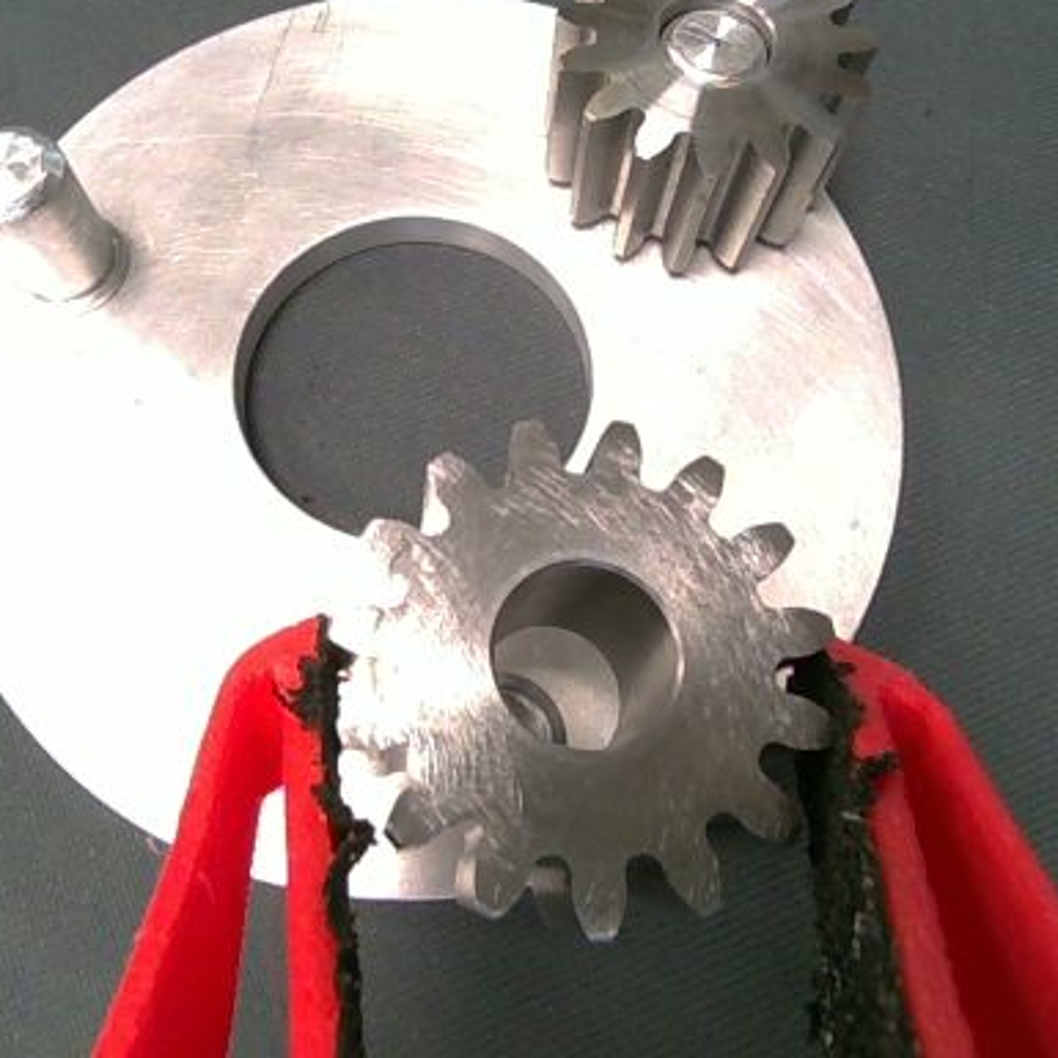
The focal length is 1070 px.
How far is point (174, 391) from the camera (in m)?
0.144
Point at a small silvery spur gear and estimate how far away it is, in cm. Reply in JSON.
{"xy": [531, 603], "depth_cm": 9.1}
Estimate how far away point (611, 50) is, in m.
0.130
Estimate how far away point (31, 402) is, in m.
0.143
